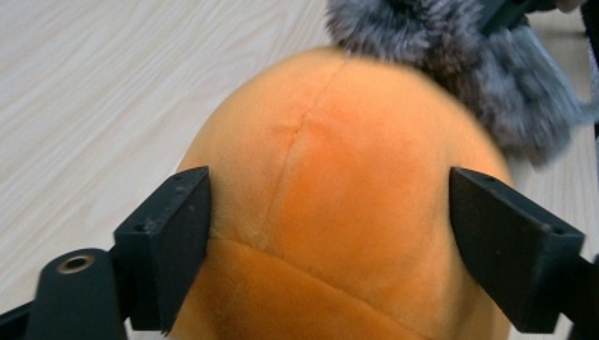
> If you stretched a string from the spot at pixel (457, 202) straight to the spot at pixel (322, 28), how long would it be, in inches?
8.7 in
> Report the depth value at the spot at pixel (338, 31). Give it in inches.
4.5 in
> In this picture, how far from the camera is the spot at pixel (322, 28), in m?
0.267 m
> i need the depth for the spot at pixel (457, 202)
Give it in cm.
8.8 cm
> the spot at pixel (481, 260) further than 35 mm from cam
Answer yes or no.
yes
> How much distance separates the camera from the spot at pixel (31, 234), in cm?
17.4 cm
